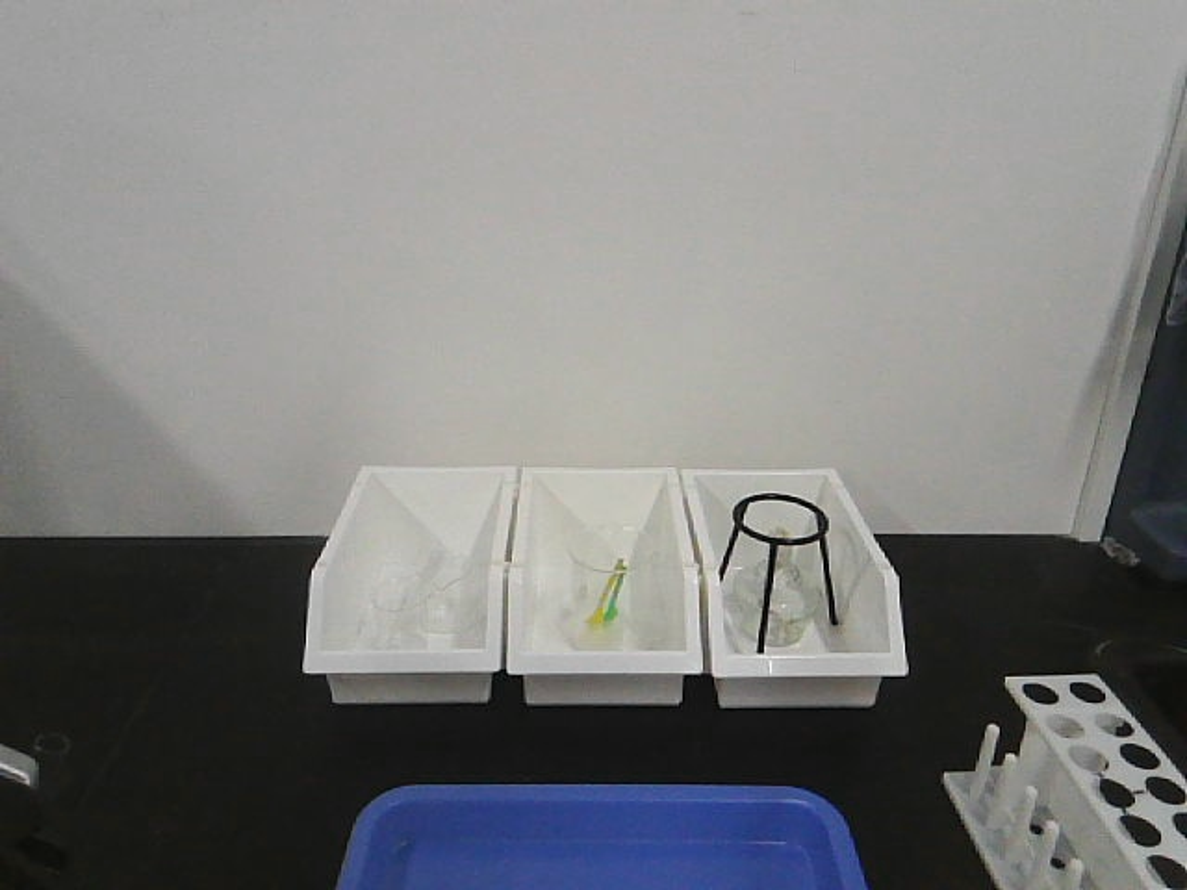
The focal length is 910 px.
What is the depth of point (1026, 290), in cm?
90.0
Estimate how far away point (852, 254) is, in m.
0.88
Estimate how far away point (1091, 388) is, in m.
0.94
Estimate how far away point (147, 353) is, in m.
0.92
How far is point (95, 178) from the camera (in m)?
0.84
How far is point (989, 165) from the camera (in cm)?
84.7
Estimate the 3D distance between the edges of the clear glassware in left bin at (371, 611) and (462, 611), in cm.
8.5
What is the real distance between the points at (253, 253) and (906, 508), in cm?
72.6
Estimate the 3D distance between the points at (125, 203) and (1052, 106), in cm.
85.8
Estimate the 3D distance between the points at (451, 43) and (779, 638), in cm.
60.7
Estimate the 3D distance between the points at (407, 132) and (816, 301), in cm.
42.1
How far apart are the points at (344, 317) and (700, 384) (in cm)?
36.2
